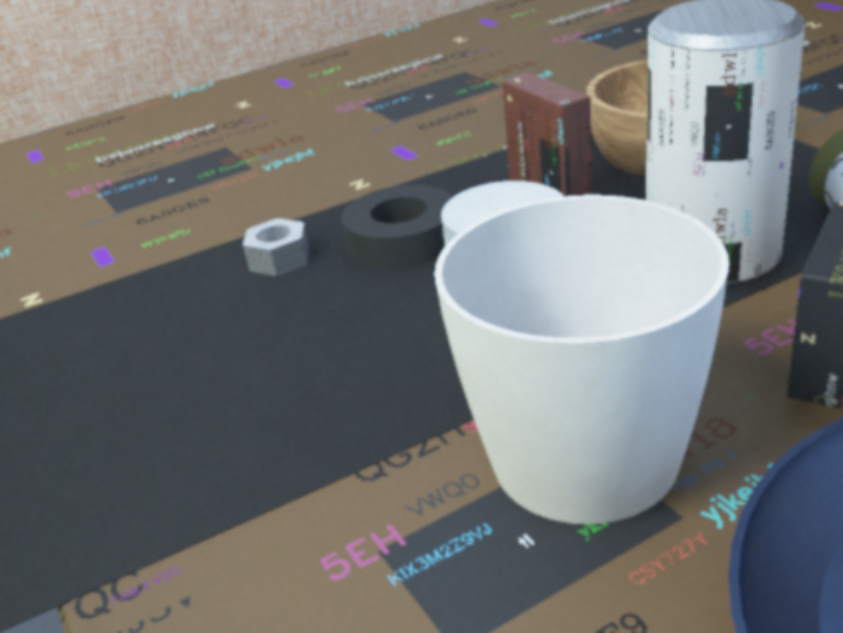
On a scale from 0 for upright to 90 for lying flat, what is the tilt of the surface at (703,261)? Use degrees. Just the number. 4
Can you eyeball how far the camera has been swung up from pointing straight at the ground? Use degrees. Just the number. 57
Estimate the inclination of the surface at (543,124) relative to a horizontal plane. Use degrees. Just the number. 90
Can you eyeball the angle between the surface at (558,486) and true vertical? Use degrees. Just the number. 11
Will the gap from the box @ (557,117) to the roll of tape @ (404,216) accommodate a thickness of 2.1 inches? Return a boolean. false
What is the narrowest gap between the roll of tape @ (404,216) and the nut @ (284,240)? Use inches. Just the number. 0.9
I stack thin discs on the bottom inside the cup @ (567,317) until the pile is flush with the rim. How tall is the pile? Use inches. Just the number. 3.1
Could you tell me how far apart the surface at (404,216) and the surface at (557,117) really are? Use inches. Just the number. 4.4
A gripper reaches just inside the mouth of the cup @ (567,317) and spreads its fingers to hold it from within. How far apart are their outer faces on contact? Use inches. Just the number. 3.7
